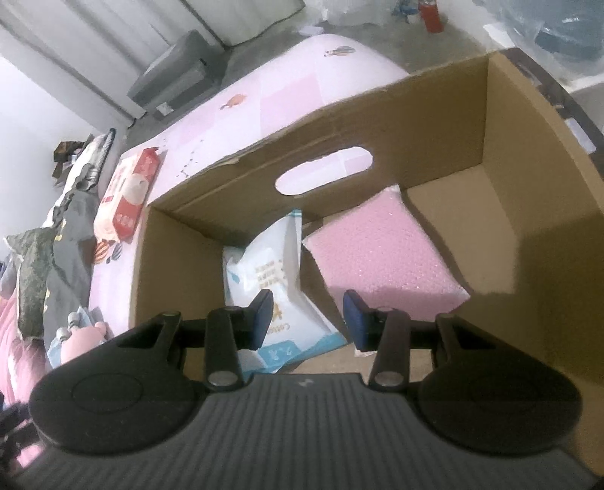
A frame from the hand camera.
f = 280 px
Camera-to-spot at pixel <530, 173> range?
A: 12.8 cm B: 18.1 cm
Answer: A: 12.8 cm
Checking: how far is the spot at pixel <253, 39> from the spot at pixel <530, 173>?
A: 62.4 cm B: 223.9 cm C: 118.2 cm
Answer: B: 223.9 cm
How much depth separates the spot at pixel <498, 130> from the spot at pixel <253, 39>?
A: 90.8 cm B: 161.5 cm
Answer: B: 161.5 cm
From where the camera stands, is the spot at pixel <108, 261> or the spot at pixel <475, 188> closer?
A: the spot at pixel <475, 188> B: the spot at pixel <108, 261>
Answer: A: the spot at pixel <475, 188>
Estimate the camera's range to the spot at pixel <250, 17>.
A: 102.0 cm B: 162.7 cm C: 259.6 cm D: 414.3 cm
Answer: B: 162.7 cm
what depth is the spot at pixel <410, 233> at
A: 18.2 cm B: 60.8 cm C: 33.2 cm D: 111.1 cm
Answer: A: 18.2 cm
